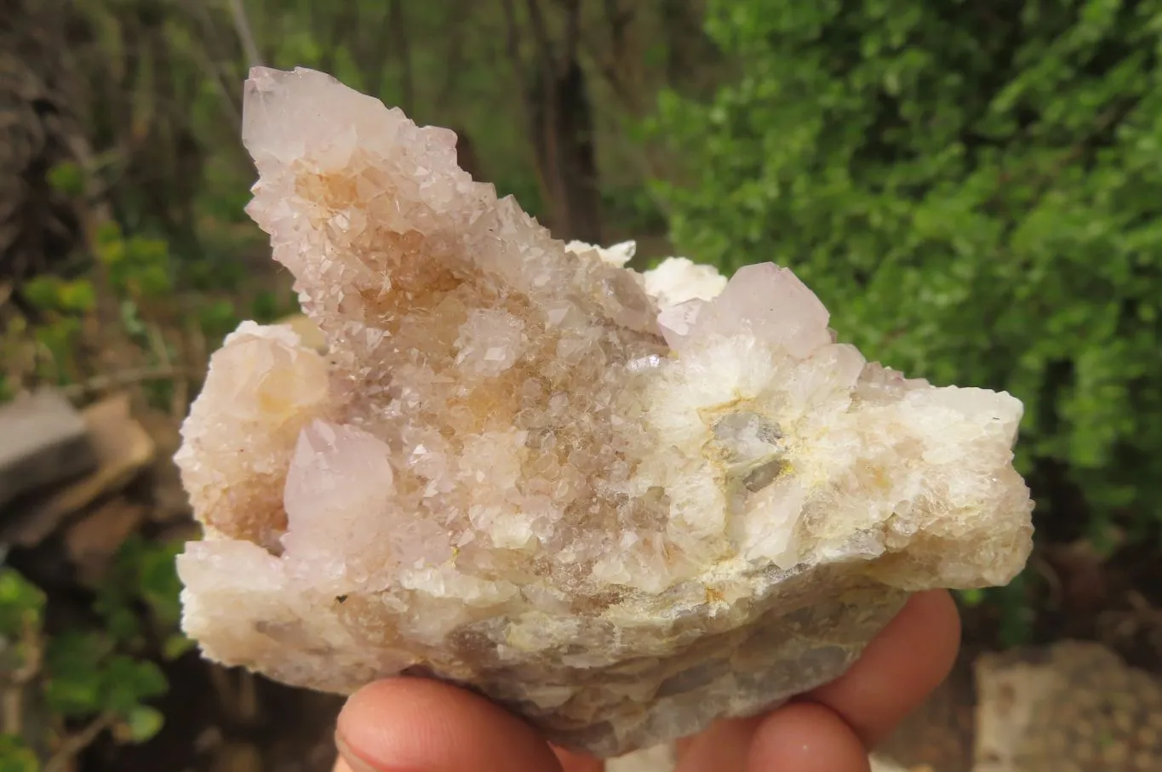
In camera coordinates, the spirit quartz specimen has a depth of 14.1 cm.
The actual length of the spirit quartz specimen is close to 10.2 cm.
